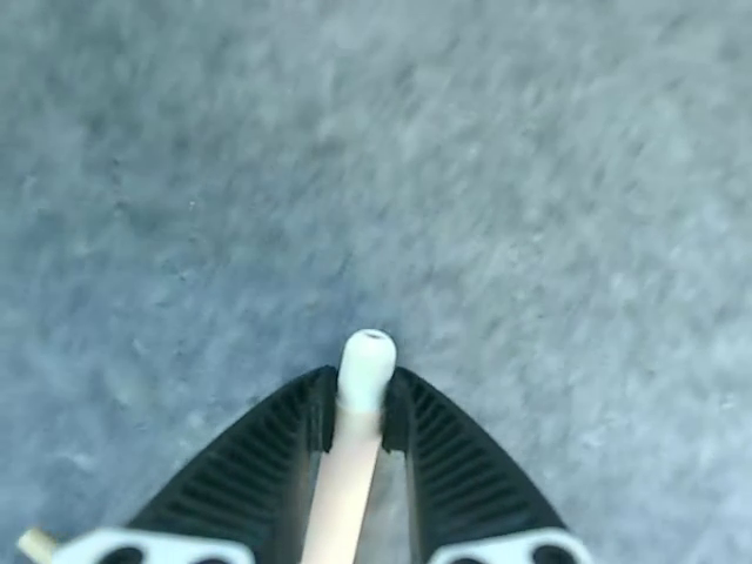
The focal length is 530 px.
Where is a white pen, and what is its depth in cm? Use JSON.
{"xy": [367, 357], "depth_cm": 12.0}
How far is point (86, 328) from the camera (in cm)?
12.9
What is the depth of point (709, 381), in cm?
11.8
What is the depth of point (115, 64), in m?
0.117
